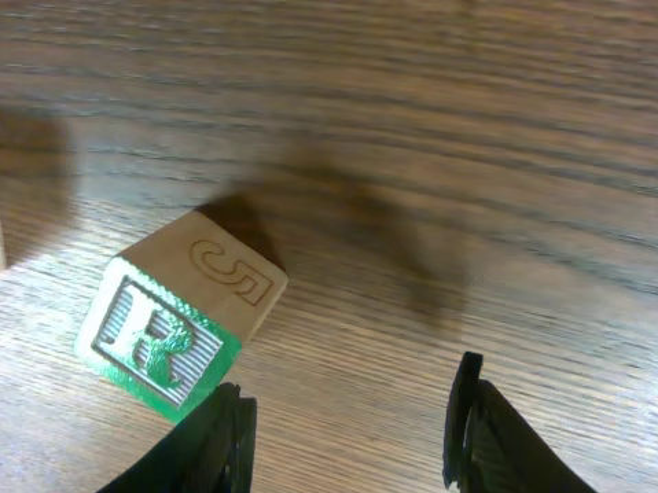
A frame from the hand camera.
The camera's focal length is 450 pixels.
Input: Given the point at (81,155) and the point at (65,401), return the one closer to the camera. Answer in a sentence.
Output: Pretty sure it's the point at (81,155).
Input: What's the as-the-crow-flies distance from the point at (81,155) to the point at (40,404)? Round it. Tell me briefly.
Output: Roughly 9 cm in a straight line.
Input: what is distance of the point at (418,273) to the camera
Round it. Answer in a sentence.
Output: The point at (418,273) sits about 10 cm away.
Input: Out of the point at (40,404) and the point at (570,84), which is closer in? Answer in a sentence.
Output: The point at (570,84) is closer to the camera.
Input: How far into the scene is the point at (611,201), counting from the camera? Round it. Answer in a sentence.
Output: That's 9 cm.
